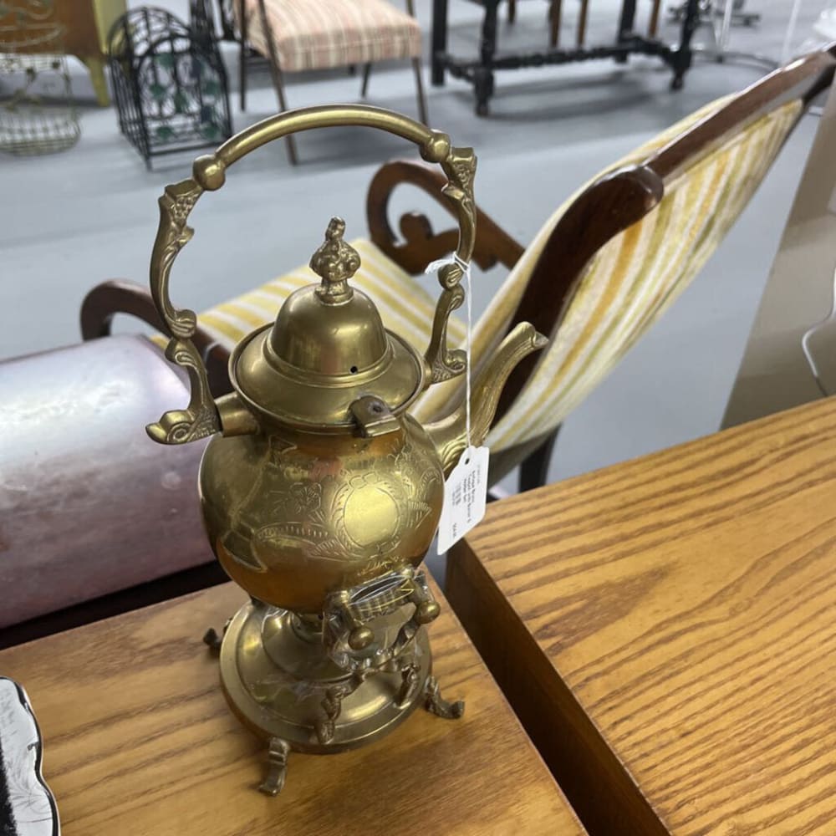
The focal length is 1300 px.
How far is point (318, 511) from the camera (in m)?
0.521
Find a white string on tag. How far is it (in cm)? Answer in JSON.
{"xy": [469, 324], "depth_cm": 57.0}
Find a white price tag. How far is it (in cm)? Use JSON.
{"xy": [464, 497], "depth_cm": 61.0}
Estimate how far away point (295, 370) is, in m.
0.515
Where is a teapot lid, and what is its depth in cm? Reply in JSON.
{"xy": [328, 354], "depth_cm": 51.1}
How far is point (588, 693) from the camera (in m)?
0.605
